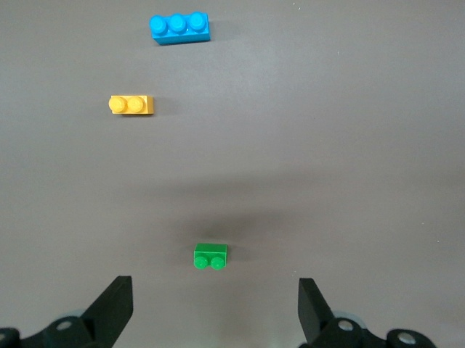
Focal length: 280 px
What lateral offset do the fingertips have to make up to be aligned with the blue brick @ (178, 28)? 0.08 m to the left.
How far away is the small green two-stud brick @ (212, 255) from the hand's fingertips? 0.39 m.
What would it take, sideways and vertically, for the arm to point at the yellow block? 0.18 m to the left, 0.16 m up.
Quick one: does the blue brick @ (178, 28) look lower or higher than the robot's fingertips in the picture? Higher.
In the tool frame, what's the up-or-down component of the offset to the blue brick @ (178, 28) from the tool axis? 0.27 m up.
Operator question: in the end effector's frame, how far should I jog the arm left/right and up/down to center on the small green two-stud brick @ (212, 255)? 0.03 m to the left, 0.12 m down.
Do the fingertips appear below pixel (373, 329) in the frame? No.
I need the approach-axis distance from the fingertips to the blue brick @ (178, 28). 0.30 m.
